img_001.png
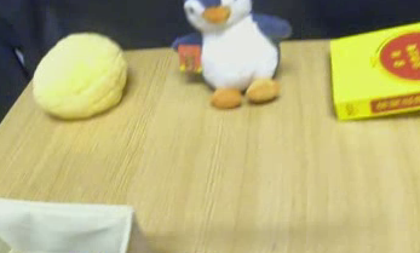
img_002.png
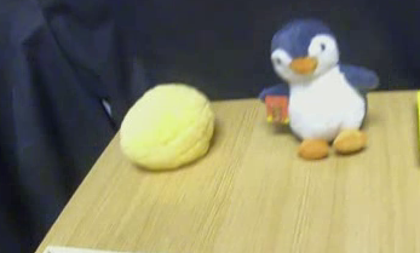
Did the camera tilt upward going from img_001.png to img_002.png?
Yes.
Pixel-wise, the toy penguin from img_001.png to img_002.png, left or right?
Right.
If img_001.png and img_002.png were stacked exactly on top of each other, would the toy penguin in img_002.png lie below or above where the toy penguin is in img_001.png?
Below.
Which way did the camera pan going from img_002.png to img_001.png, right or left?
Right.
